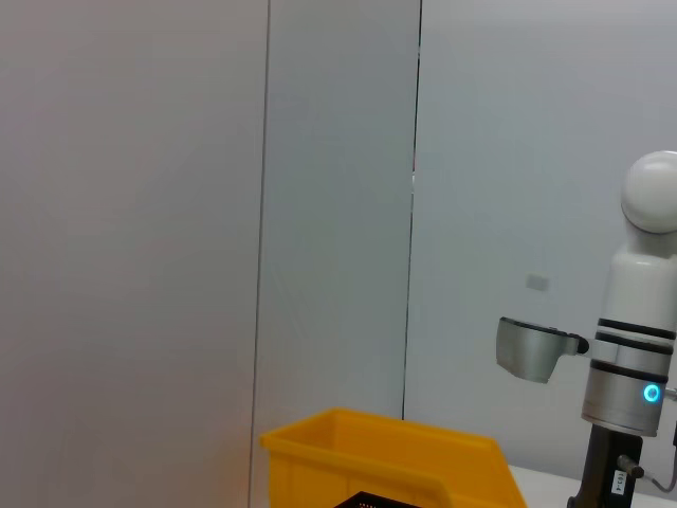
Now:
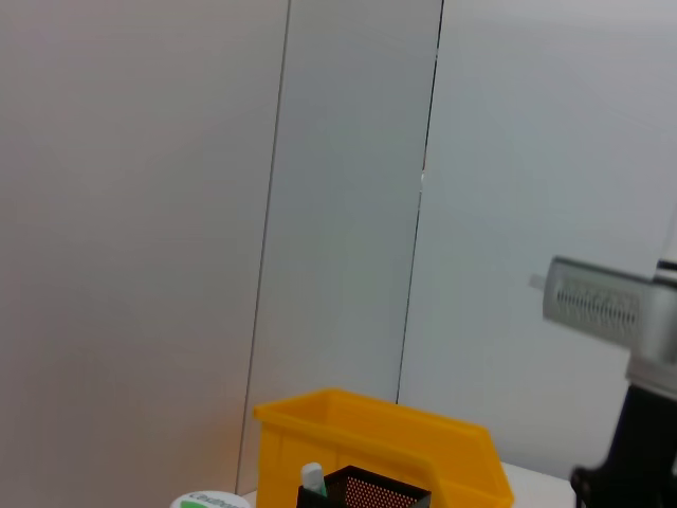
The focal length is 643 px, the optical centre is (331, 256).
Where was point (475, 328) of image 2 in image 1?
[475, 330]
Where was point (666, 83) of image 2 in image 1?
[651, 74]
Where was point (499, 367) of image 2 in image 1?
[502, 368]
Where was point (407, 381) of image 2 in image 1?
[411, 387]
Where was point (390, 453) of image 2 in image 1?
[401, 476]
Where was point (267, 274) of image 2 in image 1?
[264, 297]
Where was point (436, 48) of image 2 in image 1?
[418, 51]
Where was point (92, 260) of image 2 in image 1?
[86, 304]
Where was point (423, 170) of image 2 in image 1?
[413, 172]
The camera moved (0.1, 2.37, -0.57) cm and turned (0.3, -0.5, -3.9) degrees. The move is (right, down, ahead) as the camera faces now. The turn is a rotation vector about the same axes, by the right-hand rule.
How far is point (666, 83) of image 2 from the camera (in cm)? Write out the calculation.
Same point in image 1: (651, 74)
Lens distortion: small
Corrected for the turn = (651, 74) rotated by (-0.3, 0.5, 3.9) degrees = (669, 99)
Disparity in y = 99 - 83 = 16 px
Pixels from centre = 99 - 256 = -157 px
Depth = (focal length * move down - pixels from centre * move ahead) / disparity = (643 * 2.37 - (-157) * (-0.57)) / 16 = (1523.91 - 89.49) / 16 = 1434.42 / 16 = 89.7 cm
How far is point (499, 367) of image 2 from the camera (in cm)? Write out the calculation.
Same point in image 1: (502, 368)
Lens distortion: small
Corrected for the turn = (502, 368) rotated by (-0.3, 0.5, 3.9) degrees = (500, 383)
Disparity in y = 383 - 367 = 16 px
Pixels from centre = 383 - 256 = 127 px
Depth = (focal length * move down - pixels from centre * move ahead) / disparity = (643 * 2.37 - 127 * (-0.57)) / 16 = (1523.91 - (-72.39)) / 16 = 1596.3 / 16 = 99.8 cm
